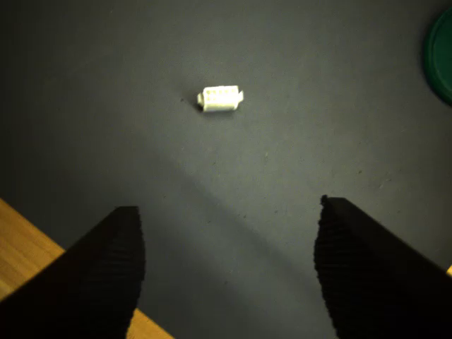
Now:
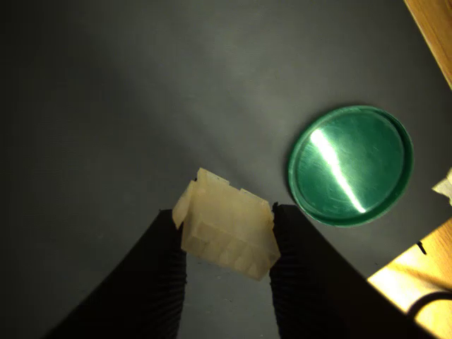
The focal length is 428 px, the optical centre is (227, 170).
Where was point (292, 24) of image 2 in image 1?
out of view
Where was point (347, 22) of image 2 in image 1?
out of view
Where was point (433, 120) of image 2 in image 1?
out of view
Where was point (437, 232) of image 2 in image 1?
out of view
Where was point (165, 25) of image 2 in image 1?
out of view
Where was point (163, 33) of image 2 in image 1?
out of view
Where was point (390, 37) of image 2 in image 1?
out of view
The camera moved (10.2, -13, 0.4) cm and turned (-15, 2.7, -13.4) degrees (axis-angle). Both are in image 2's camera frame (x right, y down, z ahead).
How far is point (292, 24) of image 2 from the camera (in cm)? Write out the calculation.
In image 1: out of view, so can't triangulate
Depth by eye ≈ 26.3 cm
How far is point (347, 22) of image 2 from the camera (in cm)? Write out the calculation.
In image 1: out of view, so can't triangulate
Depth by eye ≈ 27.1 cm
